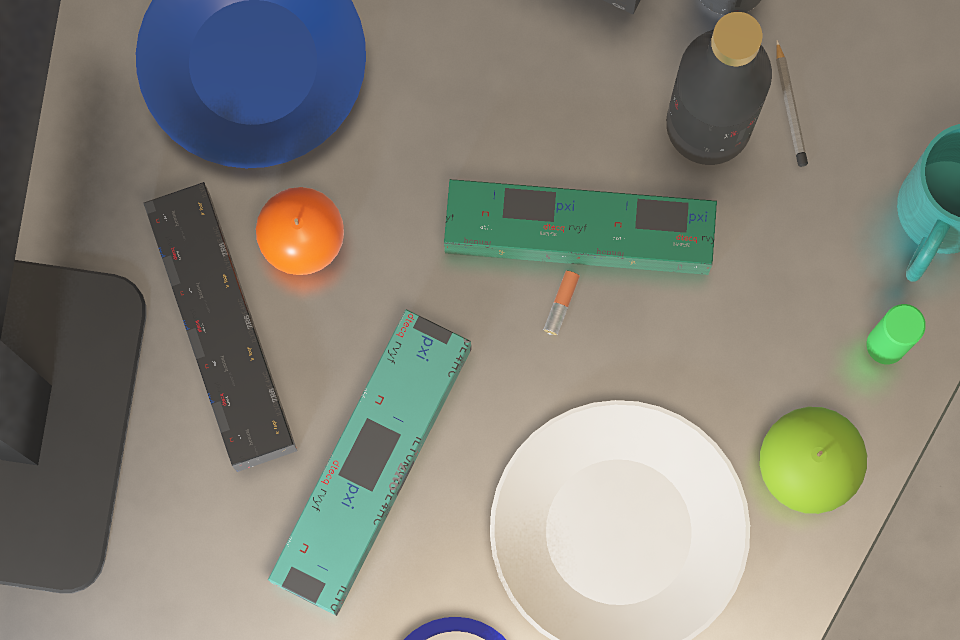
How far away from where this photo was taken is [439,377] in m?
1.870

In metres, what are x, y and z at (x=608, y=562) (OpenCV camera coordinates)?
(0.087, 0.163, 1.884)

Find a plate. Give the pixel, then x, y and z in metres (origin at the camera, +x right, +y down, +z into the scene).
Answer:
[620, 525], at (0.095, 0.139, 1.888)

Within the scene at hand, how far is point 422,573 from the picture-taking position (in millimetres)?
1888

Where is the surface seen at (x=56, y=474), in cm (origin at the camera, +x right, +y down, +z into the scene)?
(-28.6, 10.4, 189.0)

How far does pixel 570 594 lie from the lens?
187.9 centimetres

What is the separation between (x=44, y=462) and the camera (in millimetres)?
1891

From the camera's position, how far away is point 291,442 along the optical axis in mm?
1864

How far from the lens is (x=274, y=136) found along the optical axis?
6.321 feet

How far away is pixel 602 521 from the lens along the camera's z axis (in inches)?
74.37

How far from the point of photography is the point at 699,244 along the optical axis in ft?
6.176

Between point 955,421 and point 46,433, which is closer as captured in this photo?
point 46,433

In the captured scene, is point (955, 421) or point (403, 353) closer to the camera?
point (403, 353)

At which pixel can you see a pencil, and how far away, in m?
(791, 107), 1.932 m

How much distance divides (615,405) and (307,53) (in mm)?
327

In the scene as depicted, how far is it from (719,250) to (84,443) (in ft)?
1.486

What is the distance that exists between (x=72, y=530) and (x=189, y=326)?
0.522ft

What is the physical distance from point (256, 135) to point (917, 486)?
3.333ft
